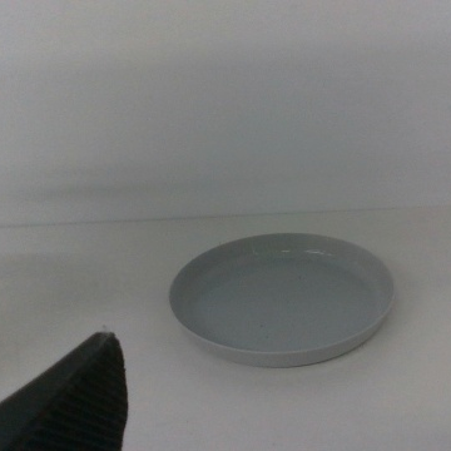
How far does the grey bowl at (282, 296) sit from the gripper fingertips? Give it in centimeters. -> approximately 37.2 centimeters
